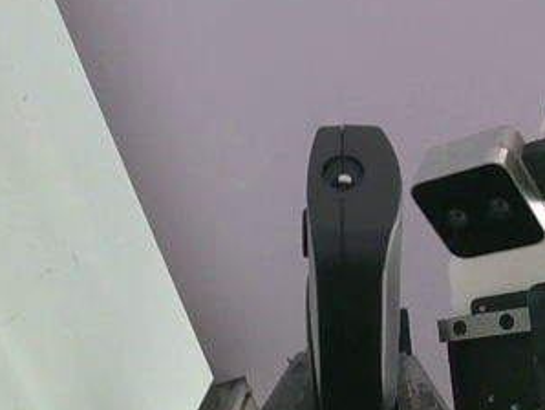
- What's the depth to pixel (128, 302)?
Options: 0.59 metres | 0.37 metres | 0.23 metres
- 0.59 metres
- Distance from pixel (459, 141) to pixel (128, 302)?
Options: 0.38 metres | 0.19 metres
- 0.38 metres
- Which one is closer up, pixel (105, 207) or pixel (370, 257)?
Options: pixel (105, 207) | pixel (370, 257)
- pixel (370, 257)
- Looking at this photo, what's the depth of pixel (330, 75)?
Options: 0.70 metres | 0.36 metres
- 0.70 metres
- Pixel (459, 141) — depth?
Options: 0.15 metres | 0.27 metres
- 0.27 metres
